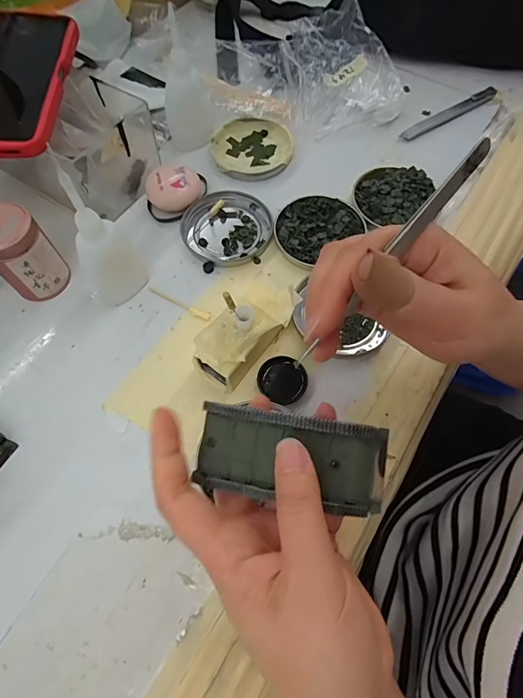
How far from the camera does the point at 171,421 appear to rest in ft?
0.643

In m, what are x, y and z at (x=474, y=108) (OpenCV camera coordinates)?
(0.228, -0.257, 0.411)

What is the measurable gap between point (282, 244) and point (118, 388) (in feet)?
0.582

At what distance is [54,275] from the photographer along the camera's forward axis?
304 mm

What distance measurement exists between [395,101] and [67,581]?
0.488m

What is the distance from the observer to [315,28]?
16.38 inches

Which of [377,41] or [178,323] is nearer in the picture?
[178,323]

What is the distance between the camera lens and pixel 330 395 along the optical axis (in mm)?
284

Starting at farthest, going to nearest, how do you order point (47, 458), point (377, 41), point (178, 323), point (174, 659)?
point (377, 41), point (178, 323), point (47, 458), point (174, 659)

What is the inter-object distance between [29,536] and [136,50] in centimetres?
52.8

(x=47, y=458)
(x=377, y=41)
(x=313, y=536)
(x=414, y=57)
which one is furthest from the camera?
(x=414, y=57)

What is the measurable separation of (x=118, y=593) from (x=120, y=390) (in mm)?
128

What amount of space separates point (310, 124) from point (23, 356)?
349 millimetres

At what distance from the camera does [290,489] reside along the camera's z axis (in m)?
0.169

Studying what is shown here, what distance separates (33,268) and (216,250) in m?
0.142

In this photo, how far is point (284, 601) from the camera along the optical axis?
0.153 m

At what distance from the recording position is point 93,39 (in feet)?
1.376

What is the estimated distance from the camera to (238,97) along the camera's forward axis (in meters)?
0.401

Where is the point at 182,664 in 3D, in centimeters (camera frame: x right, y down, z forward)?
(-4.4, 17.6, 21.5)

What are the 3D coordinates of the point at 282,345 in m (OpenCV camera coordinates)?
(0.016, -0.003, 0.296)

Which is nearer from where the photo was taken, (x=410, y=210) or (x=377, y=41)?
(x=410, y=210)

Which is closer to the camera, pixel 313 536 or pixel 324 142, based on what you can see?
pixel 313 536

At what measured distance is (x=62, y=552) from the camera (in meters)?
0.240
